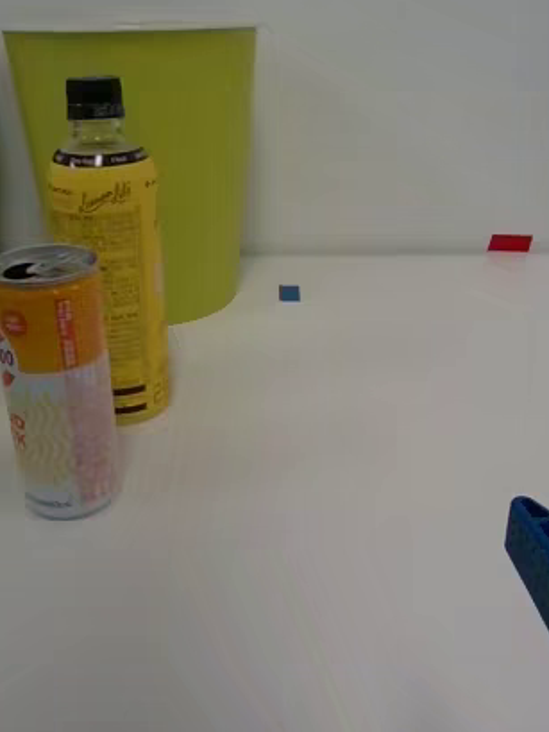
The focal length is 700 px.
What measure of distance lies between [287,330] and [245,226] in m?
0.186

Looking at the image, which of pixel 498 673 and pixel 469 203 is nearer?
pixel 498 673

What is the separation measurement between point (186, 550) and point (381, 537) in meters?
0.097

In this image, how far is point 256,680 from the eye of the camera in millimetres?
285

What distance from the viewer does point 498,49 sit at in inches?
25.19

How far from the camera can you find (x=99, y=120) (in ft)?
1.213

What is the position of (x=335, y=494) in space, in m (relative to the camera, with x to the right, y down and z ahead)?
(0.033, 0.069, 0.388)

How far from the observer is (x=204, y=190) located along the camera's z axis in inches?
21.00

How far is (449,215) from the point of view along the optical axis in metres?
0.721

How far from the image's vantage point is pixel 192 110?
1.611ft

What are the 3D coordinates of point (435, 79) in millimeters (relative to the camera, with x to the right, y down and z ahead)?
(152, -271, 651)

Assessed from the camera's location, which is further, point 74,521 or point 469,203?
point 469,203

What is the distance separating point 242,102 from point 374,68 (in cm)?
17.9

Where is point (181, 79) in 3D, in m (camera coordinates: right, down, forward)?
(-0.065, -0.199, 0.473)

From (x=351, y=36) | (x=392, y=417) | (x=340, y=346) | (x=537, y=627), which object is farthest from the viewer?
(x=351, y=36)

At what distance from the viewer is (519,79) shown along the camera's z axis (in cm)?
65.5

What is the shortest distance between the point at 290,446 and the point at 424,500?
85 mm

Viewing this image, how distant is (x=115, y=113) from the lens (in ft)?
1.219

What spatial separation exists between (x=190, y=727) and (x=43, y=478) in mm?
141

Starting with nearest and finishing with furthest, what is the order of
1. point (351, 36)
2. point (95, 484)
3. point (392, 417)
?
point (95, 484), point (392, 417), point (351, 36)

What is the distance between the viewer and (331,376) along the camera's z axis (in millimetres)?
503

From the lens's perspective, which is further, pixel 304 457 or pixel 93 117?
pixel 304 457
